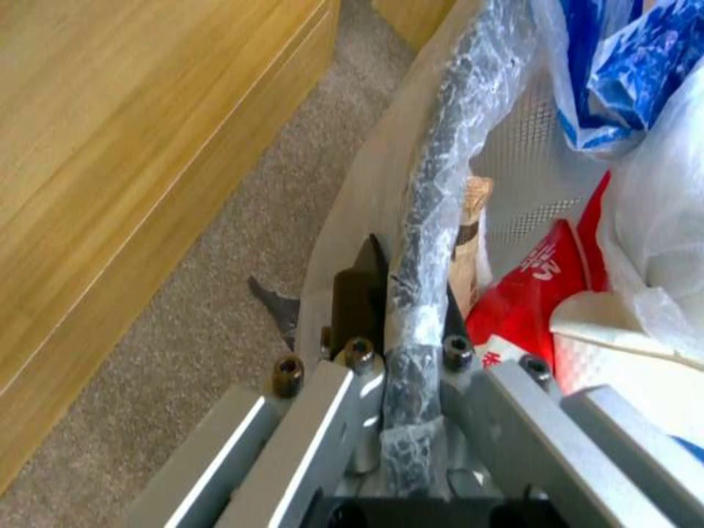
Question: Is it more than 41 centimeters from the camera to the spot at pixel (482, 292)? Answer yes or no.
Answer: no

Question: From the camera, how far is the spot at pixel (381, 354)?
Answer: roughly 10.4 centimeters

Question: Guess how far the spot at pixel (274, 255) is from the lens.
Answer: roughly 34.9 centimeters

